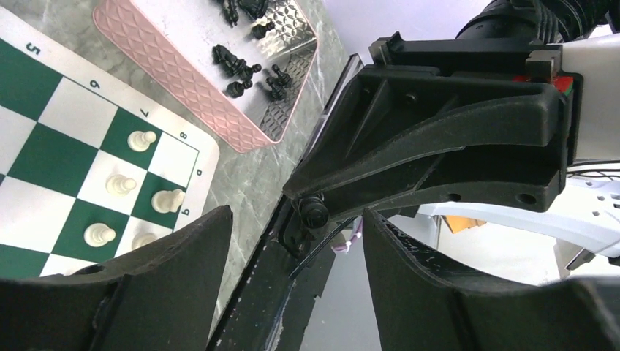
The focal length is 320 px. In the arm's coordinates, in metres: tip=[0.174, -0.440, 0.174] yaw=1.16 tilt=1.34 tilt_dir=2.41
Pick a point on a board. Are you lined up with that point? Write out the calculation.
Board: at (72, 111)
Where the gripper would land if lowered straight down: (139, 233)
Offset right in the image: about -0.061 m
Offset up in the image: about 0.075 m
Image right, in the arm's axes = (cos(yaw), sin(yaw)) = (cos(1.16), sin(1.16)) = (0.399, 0.917)
Image up, in the arm's axes = (-sin(yaw), cos(yaw)) = (-0.917, 0.399)
Move = offset right * image right + offset up * image up = -0.061 * (0.399, 0.917) + 0.075 * (-0.917, 0.399) = (-0.093, -0.026) m
Goal = tip + move = (0.174, -0.440) + (-0.093, -0.026) = (0.081, -0.466) m
Distance to move = sqrt((-0.093)^2 + (-0.026)^2) = 0.097 m
Lined up (within 0.02 m)? 0.097 >= 0.02, so no
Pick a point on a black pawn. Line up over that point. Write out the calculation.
Black pawn: at (259, 29)
Where the gripper would land if lowered straight down: (139, 233)
Offset right in the image: about 0.086 m
Offset up in the image: about 0.239 m
Image right, in the arm's axes = (cos(yaw), sin(yaw)) = (cos(1.16), sin(1.16)) = (0.399, 0.917)
Image up, in the arm's axes = (-sin(yaw), cos(yaw)) = (-0.917, 0.399)
Move = offset right * image right + offset up * image up = 0.086 * (0.399, 0.917) + 0.239 * (-0.917, 0.399) = (-0.185, 0.174) m
Goal = tip + move = (0.174, -0.440) + (-0.185, 0.174) = (-0.011, -0.266) m
Distance to move = sqrt((-0.185)^2 + 0.174^2) = 0.254 m
Lined up before the move (within 0.02 m)? 0.254 >= 0.02, so no
